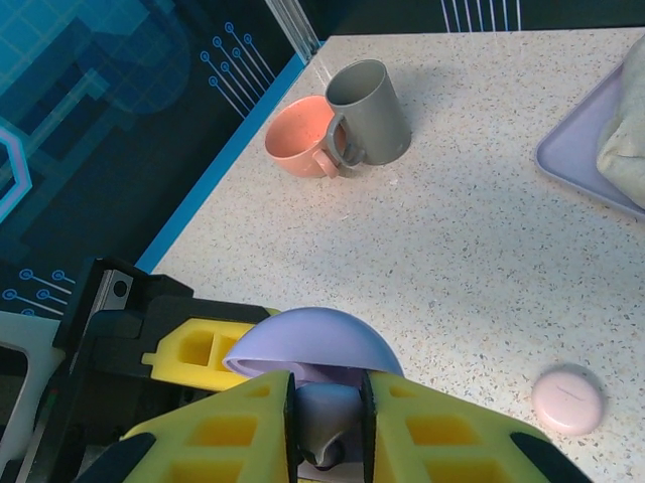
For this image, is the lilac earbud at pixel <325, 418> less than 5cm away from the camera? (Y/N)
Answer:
N
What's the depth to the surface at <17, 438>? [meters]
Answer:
I'd say 0.116m.
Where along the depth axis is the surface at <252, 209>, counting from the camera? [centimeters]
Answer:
It's about 63.2cm away.
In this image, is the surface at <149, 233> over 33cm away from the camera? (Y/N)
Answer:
Y
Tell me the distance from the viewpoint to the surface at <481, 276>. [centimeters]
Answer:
Close to 40.9cm.
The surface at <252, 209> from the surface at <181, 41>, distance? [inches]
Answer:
About 12.6in.
